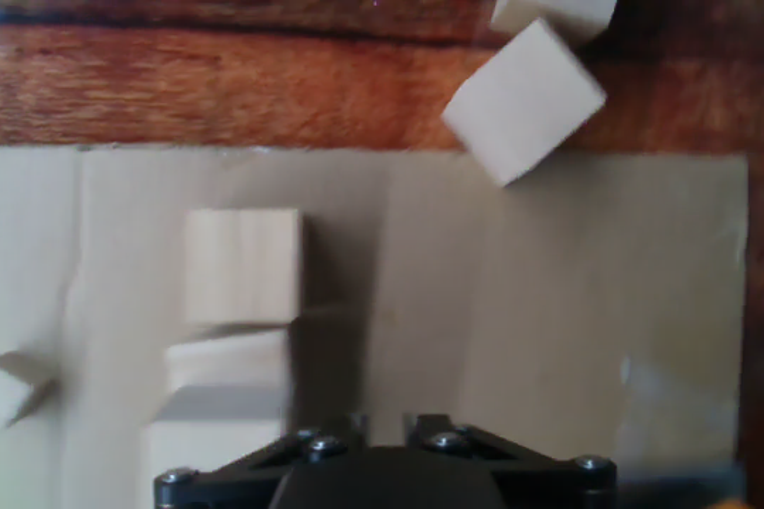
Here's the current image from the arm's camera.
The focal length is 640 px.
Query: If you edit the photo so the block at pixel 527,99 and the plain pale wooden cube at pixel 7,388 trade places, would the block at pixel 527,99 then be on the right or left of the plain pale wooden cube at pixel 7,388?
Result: left
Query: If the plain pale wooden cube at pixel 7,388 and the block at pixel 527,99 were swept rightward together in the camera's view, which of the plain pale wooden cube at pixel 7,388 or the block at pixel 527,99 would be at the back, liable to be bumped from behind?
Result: the plain pale wooden cube
